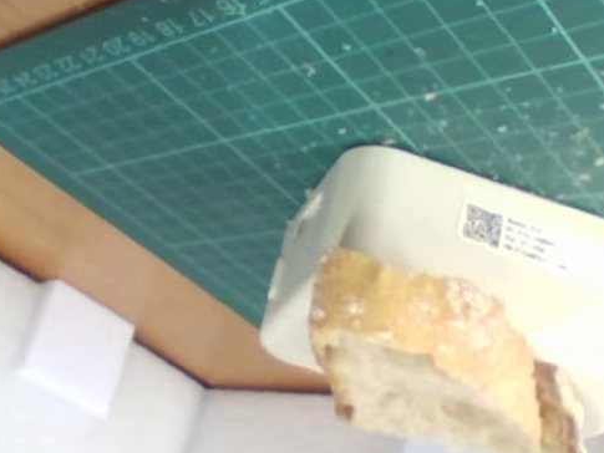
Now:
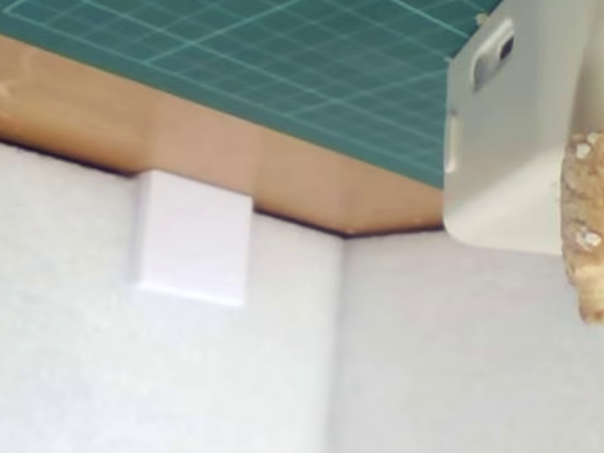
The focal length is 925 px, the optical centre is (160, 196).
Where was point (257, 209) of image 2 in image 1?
[136, 338]
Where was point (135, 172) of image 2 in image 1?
[43, 278]
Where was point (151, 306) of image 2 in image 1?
[27, 395]
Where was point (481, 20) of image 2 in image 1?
[307, 193]
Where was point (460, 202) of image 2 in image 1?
[270, 318]
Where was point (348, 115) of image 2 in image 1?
[216, 255]
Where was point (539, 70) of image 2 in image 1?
[327, 222]
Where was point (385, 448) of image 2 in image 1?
out of view
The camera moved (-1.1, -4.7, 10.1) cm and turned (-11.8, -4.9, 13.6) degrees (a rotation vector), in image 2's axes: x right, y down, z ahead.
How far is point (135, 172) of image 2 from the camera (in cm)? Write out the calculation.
In image 1: (43, 278)
Lens distortion: small
Corrected for the turn = (43, 278) rotated by (11.8, 4.9, -13.6) degrees = (122, 104)
Disparity in y = 104 − 172 = -68 px
Pixels from centre = 104 − 196 = -92 px
Depth = (focal length × move down − pixels from centre × move ahead) ÷ disparity = (925 × (-4.7) − (-92) × 10.1) ÷ (-68) = (-4347.5 − (-929.2)) ÷ (-68) = -3418.3 ÷ (-68) = 50.3 cm
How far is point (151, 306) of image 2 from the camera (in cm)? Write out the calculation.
In image 1: (27, 395)
Lens distortion: small
Corrected for the turn = (27, 395) rotated by (11.8, 4.9, -13.6) degrees = (135, 218)
Disparity in y = 218 − 306 = -88 px
Pixels from centre = 218 − 196 = 22 px
Depth = (focal length × move down − pixels from centre × move ahead) ÷ disparity = (925 × (-4.7) − 22 × 10.1) ÷ (-88) = (-4347.5 − 222.2) ÷ (-88) = -4569.7 ÷ (-88) = 51.9 cm
